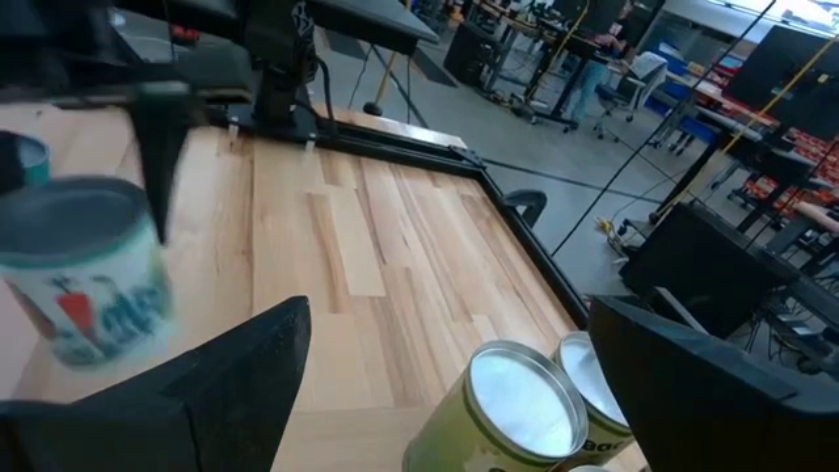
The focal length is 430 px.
| horizontal and vertical fingertip correction for the can at (507, 424) | right 32 millimetres, down 96 millimetres |
